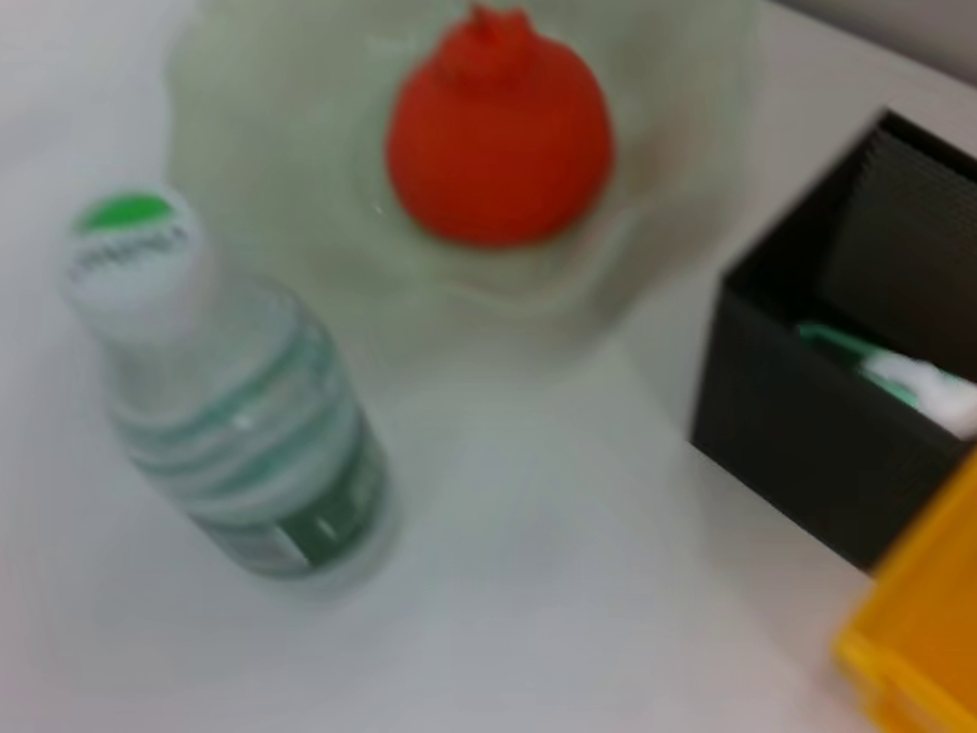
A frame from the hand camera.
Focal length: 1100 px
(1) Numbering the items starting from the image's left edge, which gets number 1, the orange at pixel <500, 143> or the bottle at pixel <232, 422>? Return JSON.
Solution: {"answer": "the bottle"}
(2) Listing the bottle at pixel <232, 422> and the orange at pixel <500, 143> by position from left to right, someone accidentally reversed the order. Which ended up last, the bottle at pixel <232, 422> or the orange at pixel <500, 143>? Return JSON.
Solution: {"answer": "the bottle"}
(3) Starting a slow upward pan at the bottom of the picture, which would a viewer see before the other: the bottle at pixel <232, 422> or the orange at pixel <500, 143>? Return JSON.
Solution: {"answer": "the bottle"}
